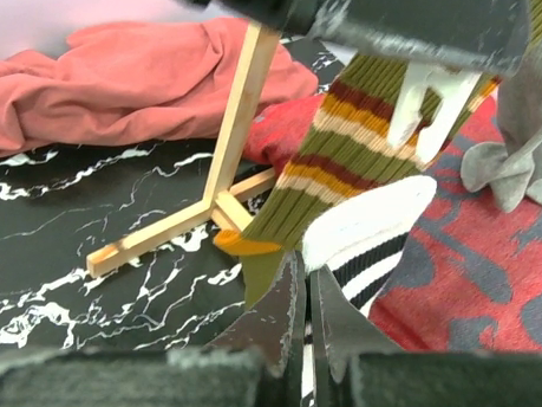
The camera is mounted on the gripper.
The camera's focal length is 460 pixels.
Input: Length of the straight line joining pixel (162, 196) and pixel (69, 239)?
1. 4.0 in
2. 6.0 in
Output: 1. 4.0 in
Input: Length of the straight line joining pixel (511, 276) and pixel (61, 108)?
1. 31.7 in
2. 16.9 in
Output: 2. 16.9 in
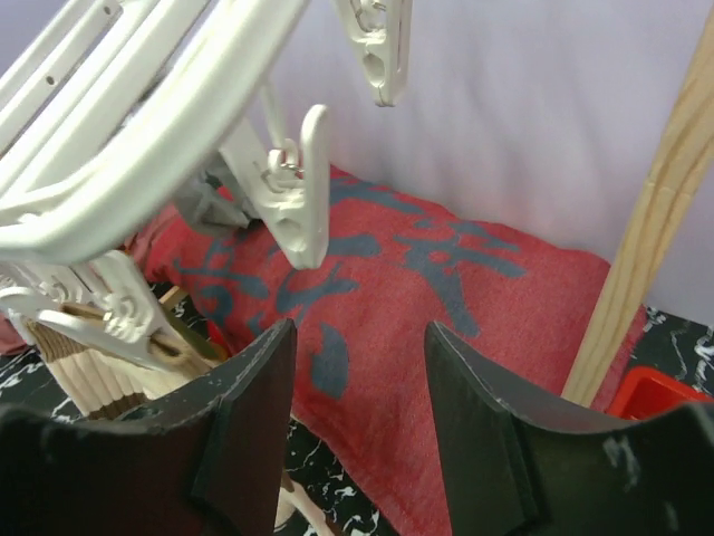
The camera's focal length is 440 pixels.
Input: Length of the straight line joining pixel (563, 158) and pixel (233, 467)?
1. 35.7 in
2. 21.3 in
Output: 2. 21.3 in
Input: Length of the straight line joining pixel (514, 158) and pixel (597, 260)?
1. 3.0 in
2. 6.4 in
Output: 2. 6.4 in
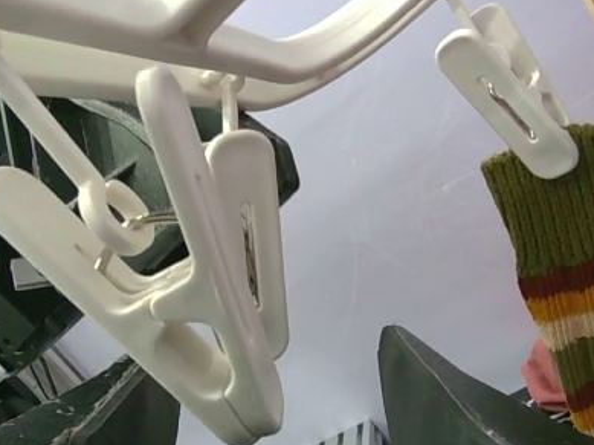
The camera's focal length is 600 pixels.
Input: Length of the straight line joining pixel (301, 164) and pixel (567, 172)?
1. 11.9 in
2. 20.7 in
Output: 2. 20.7 in
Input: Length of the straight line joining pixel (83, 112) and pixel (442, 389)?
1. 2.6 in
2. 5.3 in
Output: 2. 5.3 in
